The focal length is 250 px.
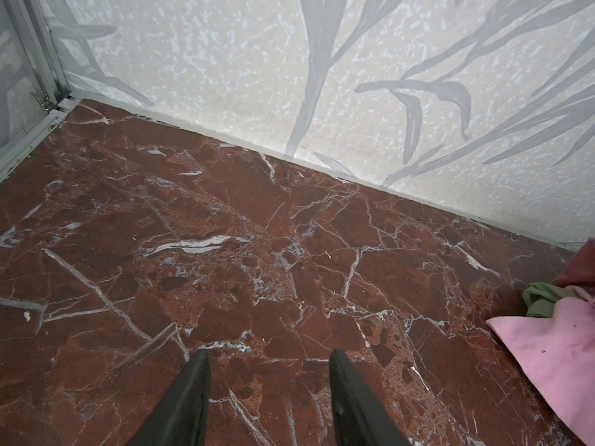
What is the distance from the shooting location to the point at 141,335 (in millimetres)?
223

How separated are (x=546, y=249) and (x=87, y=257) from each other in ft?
2.638

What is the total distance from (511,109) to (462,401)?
0.391m

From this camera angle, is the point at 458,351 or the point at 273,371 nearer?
the point at 273,371

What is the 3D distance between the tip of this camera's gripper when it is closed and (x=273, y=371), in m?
0.183

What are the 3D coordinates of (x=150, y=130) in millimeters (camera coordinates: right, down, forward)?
(-224, -131, 358)

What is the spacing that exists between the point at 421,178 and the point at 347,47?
0.906 feet

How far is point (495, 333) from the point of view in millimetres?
391

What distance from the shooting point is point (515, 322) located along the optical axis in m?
0.389

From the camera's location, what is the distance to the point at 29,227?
232 mm

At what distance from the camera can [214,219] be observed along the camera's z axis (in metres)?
0.319

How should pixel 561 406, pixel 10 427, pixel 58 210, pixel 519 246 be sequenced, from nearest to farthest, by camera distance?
pixel 10 427, pixel 58 210, pixel 561 406, pixel 519 246

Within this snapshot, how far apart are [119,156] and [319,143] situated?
31.4 cm

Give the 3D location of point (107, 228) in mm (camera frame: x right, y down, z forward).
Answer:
(-215, 5, 262)

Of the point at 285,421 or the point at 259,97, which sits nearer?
the point at 285,421

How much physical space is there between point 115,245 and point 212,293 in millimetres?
117

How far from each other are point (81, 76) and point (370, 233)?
511 mm

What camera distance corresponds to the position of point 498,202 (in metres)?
0.557

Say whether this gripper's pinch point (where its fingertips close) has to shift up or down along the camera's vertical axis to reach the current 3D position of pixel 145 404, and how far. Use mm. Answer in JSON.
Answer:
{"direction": "down", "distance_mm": 93}

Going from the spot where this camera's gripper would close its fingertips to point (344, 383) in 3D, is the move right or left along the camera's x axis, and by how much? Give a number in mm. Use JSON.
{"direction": "right", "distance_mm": 24}

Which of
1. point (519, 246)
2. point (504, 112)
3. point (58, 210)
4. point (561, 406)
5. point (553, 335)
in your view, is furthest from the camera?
point (519, 246)

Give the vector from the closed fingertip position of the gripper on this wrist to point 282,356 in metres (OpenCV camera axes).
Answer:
(-0.007, 0.081, 0.169)

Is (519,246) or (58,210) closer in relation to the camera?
(58,210)

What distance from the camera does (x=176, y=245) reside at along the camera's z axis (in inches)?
11.08

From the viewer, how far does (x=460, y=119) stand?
0.423 m

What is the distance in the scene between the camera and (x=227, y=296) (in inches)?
10.77

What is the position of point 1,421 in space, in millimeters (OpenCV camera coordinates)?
(-218, 137, 163)
